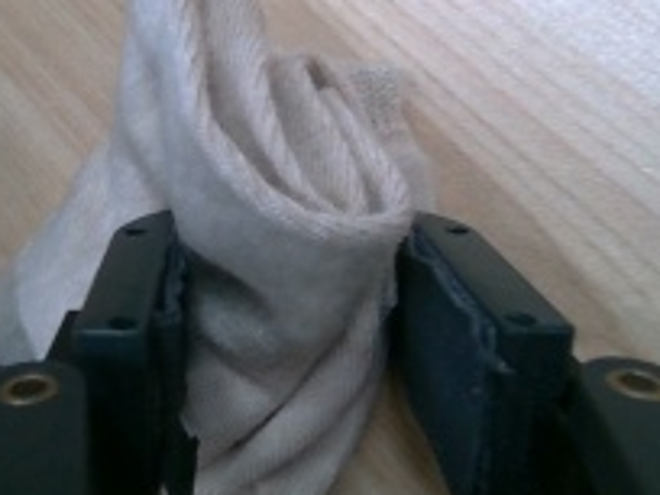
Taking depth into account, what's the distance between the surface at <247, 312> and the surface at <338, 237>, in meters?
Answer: 0.014 m
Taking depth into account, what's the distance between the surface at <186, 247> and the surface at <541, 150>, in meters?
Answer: 0.059 m
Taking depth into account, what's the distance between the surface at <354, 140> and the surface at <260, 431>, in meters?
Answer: 0.039 m
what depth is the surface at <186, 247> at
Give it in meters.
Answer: 0.085 m
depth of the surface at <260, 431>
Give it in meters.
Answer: 0.088 m
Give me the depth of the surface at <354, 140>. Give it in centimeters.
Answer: 9.1 cm
